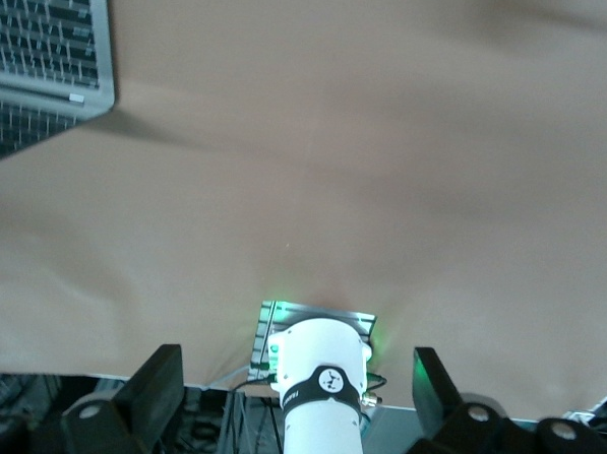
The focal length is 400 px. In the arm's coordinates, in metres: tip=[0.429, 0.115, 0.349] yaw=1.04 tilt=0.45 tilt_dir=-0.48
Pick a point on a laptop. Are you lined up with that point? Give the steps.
Laptop: at (51, 38)
Going straight down, the gripper lands at: (306, 100)
Error right in the picture ~ -0.264 m
Error up in the picture ~ 0.075 m
Picture right, in the arm's axes = (cos(yaw), sin(yaw)) = (cos(1.04), sin(1.04)) = (0.506, 0.862)
Picture up, in the arm's axes = (-sin(yaw), cos(yaw)) = (-0.862, 0.506)
Move = error right * picture right + error up * picture up = -0.264 * (0.506, 0.862) + 0.075 * (-0.862, 0.506) = (-0.198, -0.190) m
New position = tip + move = (0.429, 0.115) + (-0.198, -0.190) = (0.231, -0.075) m
Distance to move = sqrt((-0.198)**2 + (-0.190)**2) = 0.274 m
Lined up (within 0.02 m)? 0.274 >= 0.02, so no
